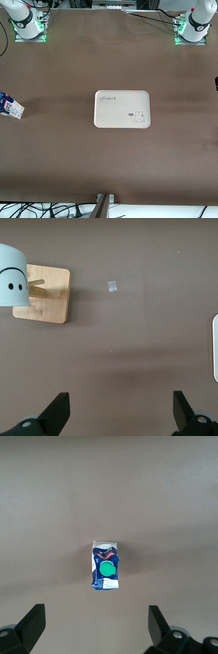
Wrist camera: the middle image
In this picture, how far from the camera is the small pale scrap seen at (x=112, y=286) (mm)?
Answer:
The camera is 519 millimetres from the small pale scrap seen at (x=112, y=286).
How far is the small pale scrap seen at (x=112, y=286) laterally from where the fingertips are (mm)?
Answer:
53 millimetres left or so.
